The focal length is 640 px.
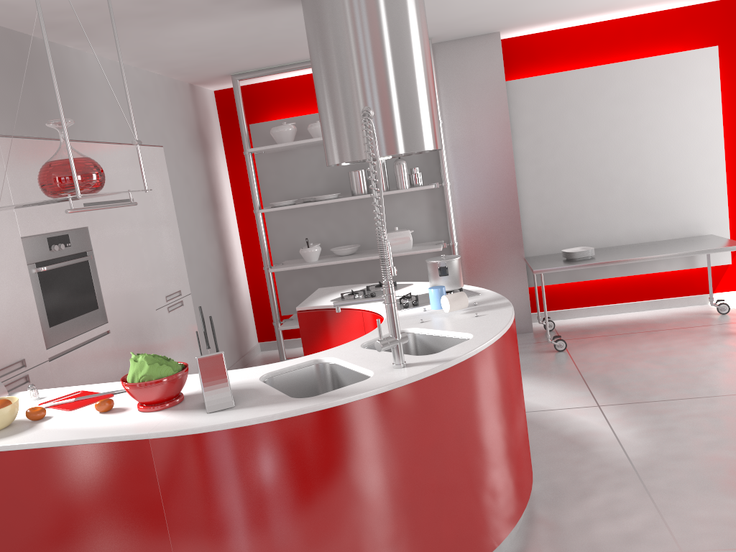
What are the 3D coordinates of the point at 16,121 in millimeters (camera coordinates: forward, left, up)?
(3328, 1833, 809)

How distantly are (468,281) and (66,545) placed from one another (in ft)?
13.7

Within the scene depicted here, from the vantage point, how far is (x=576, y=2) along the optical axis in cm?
468

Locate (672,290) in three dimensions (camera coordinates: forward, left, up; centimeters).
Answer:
(581, -278, -13)

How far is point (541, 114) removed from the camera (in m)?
5.44

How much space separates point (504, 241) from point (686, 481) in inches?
118

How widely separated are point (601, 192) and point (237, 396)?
4.25 metres

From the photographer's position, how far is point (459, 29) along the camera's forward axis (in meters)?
4.99

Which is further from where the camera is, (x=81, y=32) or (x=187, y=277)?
(x=187, y=277)

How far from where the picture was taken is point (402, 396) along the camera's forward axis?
2.11m

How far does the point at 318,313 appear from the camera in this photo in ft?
12.1

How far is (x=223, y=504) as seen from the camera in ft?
6.52

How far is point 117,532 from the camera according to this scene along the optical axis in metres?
2.04

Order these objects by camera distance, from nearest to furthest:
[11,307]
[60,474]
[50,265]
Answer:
[60,474] < [11,307] < [50,265]

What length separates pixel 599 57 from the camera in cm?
558

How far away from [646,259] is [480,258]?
1395 millimetres

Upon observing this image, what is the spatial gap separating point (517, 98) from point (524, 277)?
5.08ft

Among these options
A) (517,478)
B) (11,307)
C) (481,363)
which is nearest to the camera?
(481,363)

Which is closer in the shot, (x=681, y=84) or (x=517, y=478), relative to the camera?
(x=517, y=478)

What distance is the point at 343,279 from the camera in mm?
5934

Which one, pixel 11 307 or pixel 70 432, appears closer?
pixel 70 432

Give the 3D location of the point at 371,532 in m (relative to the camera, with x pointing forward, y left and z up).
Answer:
(2.10, -0.01, -0.85)

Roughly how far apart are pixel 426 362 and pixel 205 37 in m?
2.91
